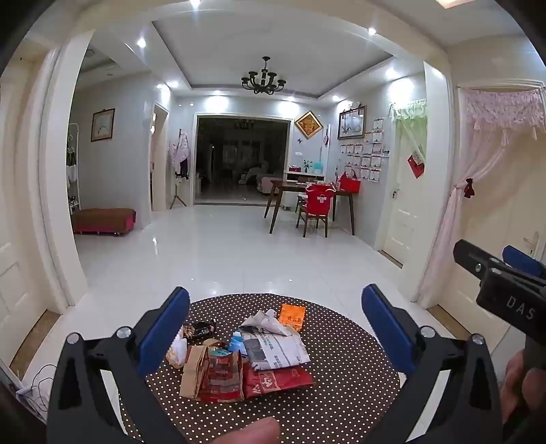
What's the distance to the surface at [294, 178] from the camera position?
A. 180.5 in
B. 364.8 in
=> A. 180.5 in
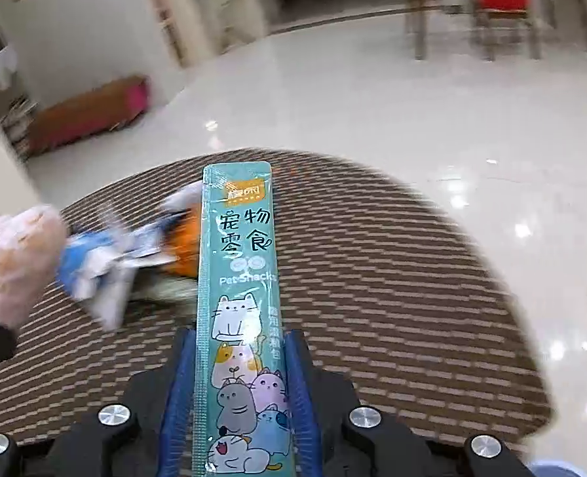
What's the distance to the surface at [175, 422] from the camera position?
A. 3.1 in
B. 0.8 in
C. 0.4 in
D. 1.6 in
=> A. 3.1 in
